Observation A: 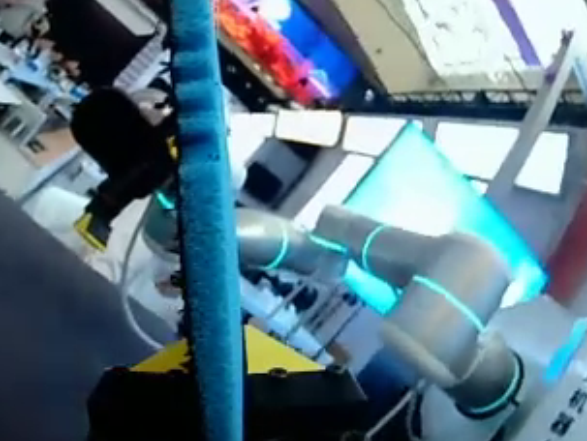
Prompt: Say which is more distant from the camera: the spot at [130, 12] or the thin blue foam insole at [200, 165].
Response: The spot at [130, 12].

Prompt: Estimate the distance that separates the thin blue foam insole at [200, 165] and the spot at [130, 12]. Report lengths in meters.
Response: 7.56 m.

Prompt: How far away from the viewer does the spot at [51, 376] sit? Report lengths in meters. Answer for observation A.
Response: 0.51 m.

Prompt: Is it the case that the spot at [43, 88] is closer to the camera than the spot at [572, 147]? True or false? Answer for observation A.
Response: False.

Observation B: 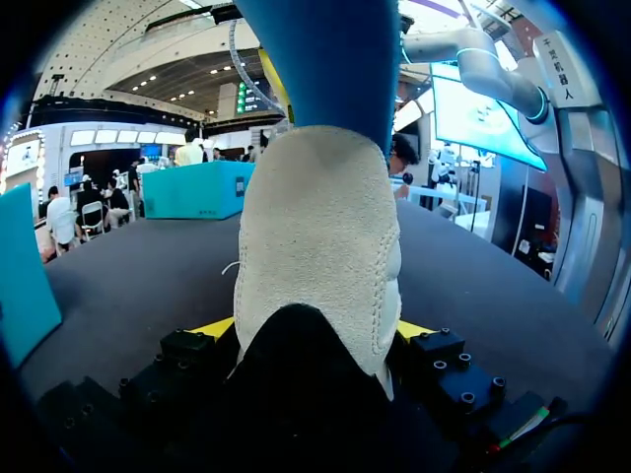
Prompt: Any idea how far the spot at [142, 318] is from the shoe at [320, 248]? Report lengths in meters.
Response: 0.17 m.

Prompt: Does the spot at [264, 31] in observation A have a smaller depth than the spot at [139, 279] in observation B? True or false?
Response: False.

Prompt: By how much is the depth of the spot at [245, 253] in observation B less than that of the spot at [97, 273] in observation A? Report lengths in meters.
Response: 0.91 m.

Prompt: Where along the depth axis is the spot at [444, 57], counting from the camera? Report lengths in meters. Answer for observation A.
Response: 5.58 m.

